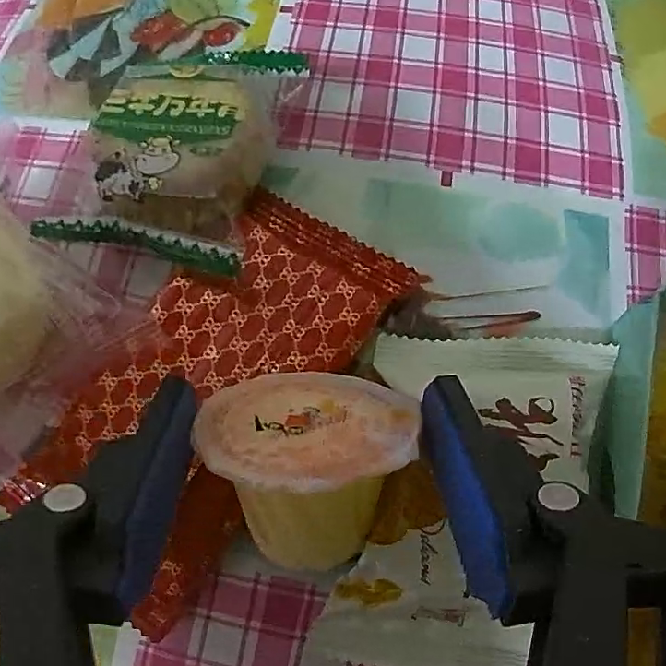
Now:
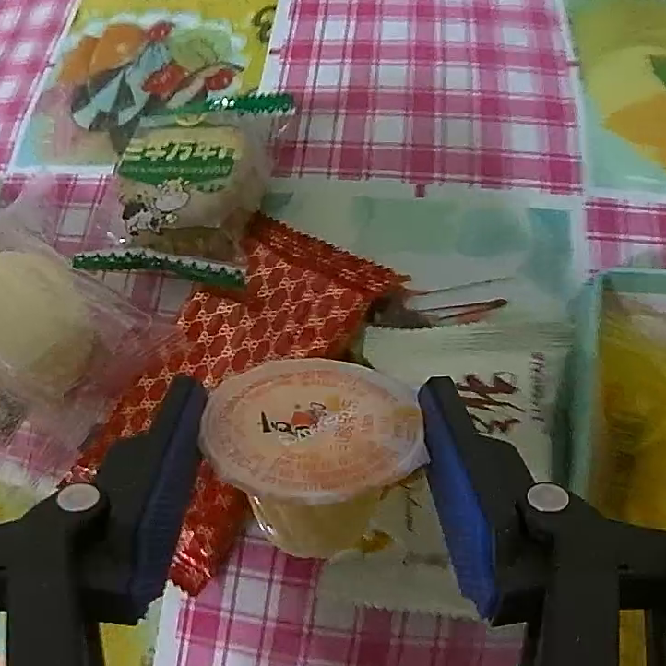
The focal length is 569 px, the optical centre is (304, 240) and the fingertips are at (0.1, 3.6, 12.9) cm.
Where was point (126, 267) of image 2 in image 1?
[94, 240]
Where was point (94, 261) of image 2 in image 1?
[57, 229]
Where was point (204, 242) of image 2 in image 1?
[193, 215]
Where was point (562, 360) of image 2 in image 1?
[601, 386]
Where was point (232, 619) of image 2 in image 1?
out of view
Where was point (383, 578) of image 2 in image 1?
[386, 634]
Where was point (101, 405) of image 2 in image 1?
[52, 404]
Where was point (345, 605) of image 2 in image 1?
[336, 662]
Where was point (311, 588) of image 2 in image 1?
[296, 639]
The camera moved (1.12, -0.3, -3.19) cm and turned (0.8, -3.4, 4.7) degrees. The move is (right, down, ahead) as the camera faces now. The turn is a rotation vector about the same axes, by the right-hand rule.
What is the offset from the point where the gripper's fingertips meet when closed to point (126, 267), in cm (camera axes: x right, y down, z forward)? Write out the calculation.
Same point in image 1: (94, 240)
Lens distortion: small
Corrected for the turn = (94, 240) rotated by (-0.8, 3.4, -4.7) degrees = (133, 263)
Shift in x = 133 - 126 = 7 px, too small to triangulate
Depth: about 18.8 cm
Right of the camera: about -6.1 cm
Down from the camera: about 1.0 cm
Offset = (right, down, depth) - fingertips = (-6.1, 1.0, 18.8) - (0.1, 3.6, 12.9) = (-6.2, -2.6, 5.9) cm
Between the fingers? no
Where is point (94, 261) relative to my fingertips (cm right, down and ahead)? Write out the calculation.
Same point in image 1: (57, 229)
Lens distortion: too large to triangulate
Depth: about 18.6 cm
Right of the camera: about -7.2 cm
Down from the camera: about 0.7 cm
Offset = (right, down, depth) - fingertips = (-7.2, 0.7, 18.6) - (0.1, 3.6, 12.9) = (-7.3, -2.9, 5.7) cm
Between the fingers? no
